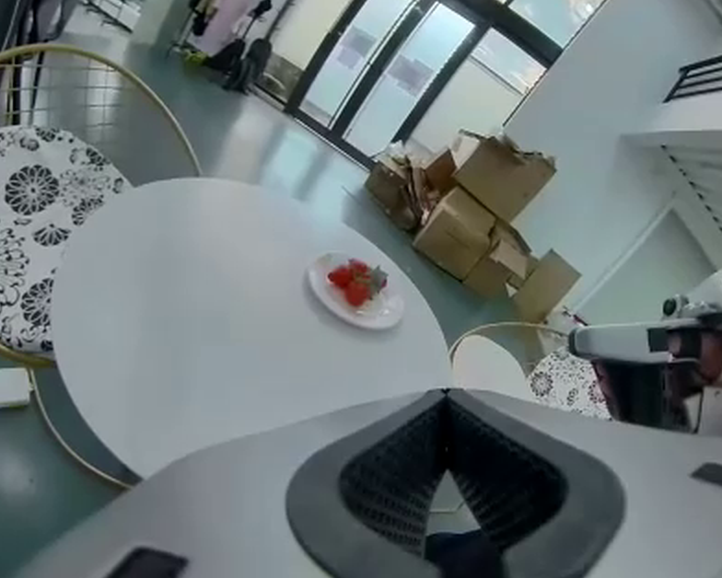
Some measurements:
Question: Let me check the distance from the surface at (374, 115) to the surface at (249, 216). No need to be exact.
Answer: About 137 in

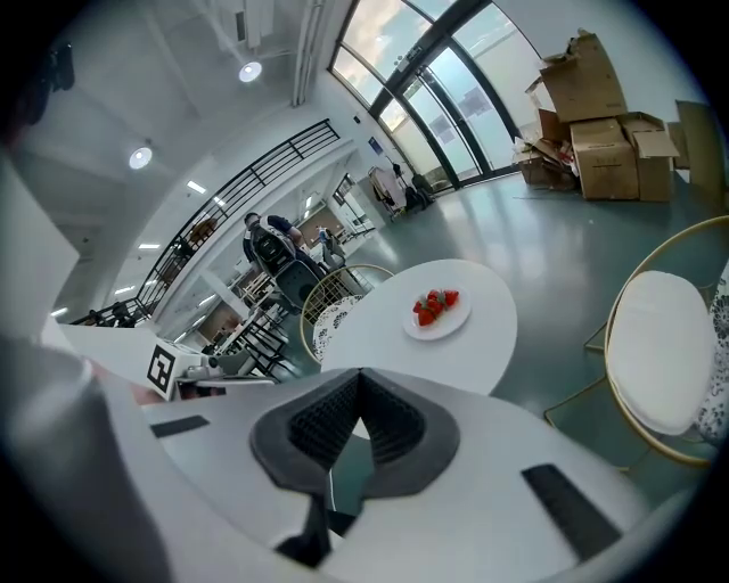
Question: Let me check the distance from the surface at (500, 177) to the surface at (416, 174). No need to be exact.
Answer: About 75 in

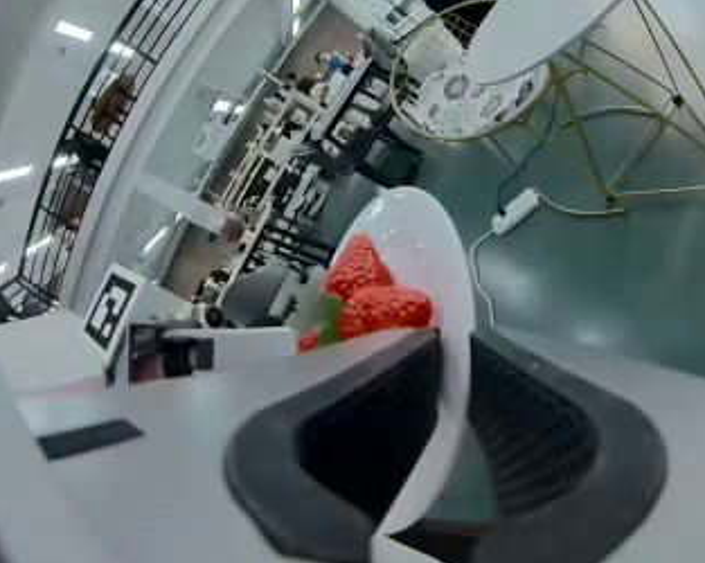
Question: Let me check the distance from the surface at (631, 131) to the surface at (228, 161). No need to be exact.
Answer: About 202 in

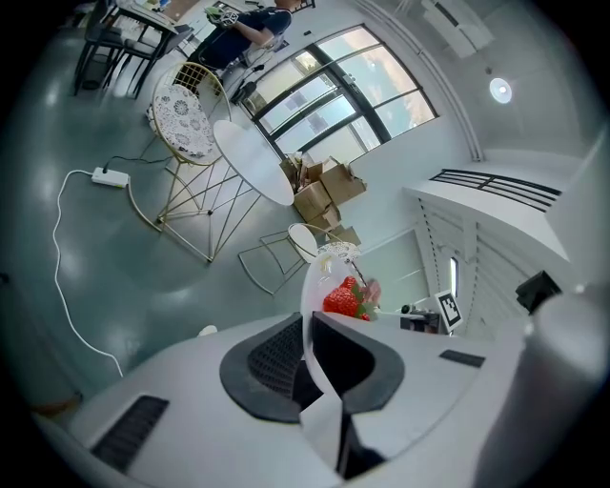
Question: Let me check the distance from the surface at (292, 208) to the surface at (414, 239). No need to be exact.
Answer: About 145 in

